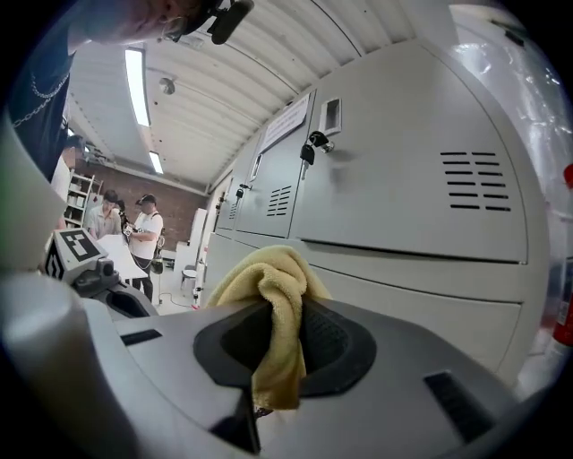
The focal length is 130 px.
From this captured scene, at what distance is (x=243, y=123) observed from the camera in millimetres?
1634

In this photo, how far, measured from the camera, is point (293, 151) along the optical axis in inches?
11.05

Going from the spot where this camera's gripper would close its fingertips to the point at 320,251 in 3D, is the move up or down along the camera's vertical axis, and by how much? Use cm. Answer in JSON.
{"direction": "up", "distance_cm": 2.3}

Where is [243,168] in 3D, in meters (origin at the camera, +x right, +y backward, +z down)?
(-0.201, -0.552, -0.265)

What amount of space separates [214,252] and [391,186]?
623 millimetres

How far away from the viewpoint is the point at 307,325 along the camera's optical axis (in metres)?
0.08

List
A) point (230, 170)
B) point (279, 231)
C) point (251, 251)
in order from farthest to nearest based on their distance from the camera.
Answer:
point (230, 170) > point (251, 251) > point (279, 231)

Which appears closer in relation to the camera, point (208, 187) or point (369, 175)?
point (369, 175)

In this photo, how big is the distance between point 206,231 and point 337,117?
4.37 meters

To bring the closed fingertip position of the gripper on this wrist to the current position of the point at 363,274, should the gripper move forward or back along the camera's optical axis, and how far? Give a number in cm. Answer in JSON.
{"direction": "forward", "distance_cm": 2.0}

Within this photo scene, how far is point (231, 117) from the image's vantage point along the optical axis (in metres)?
1.53

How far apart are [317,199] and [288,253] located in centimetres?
10.5

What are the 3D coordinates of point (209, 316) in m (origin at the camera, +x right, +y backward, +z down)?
(-0.044, -0.060, 0.048)

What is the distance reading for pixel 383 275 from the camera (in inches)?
4.38

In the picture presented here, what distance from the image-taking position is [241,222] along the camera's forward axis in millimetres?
402

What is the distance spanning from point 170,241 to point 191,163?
109.29 inches

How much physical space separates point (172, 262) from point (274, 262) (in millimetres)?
5478

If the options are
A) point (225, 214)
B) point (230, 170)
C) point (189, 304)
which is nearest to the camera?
point (225, 214)

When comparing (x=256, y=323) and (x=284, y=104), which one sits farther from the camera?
(x=284, y=104)

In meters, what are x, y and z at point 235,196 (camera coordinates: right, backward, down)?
(-0.221, -0.528, -0.129)

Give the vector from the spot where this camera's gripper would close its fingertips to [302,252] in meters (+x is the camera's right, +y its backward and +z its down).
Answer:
(0.027, -0.091, -0.017)

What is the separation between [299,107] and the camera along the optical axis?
0.32 m

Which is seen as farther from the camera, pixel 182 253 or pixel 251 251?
pixel 182 253

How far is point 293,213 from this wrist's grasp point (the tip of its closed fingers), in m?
0.15

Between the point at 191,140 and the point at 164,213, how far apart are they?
10.159 feet

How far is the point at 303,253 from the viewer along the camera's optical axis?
7.68 inches

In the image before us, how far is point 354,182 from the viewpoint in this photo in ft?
0.49
